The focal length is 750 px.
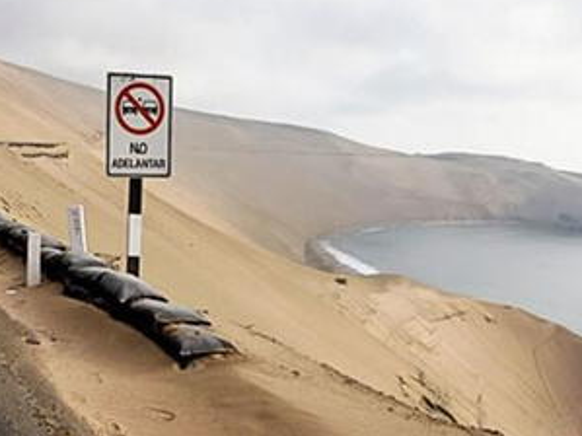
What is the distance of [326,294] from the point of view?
124ft

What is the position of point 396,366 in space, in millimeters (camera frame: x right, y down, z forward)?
(3963, 5753, 29642)

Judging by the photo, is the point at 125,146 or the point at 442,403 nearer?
the point at 125,146

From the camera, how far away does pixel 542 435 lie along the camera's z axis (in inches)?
1396

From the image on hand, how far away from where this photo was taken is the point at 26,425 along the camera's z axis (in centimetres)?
479

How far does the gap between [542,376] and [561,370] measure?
1392 millimetres

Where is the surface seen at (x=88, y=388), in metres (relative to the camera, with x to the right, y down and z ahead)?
(-1.66, 1.40, 5.97)

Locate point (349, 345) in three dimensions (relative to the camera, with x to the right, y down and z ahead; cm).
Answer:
(218, 491, 2932)

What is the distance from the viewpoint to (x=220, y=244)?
4093 centimetres

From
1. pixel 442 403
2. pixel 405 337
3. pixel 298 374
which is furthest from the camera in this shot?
pixel 405 337

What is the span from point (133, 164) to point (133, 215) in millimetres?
881

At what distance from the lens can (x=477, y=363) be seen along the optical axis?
39842 mm

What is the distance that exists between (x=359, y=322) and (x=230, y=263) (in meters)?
6.75

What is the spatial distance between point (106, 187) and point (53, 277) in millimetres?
40778

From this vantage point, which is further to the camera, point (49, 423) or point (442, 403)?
point (442, 403)

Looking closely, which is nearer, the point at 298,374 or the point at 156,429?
the point at 156,429

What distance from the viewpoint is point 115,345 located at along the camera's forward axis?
282 inches

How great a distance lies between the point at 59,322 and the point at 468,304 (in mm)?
39179

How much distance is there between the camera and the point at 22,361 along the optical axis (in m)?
6.34

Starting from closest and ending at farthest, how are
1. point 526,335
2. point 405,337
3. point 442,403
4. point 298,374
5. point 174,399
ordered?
point 174,399 < point 298,374 < point 442,403 < point 405,337 < point 526,335

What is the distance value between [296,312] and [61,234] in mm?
10254

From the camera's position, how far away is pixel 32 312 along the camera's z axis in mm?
8258
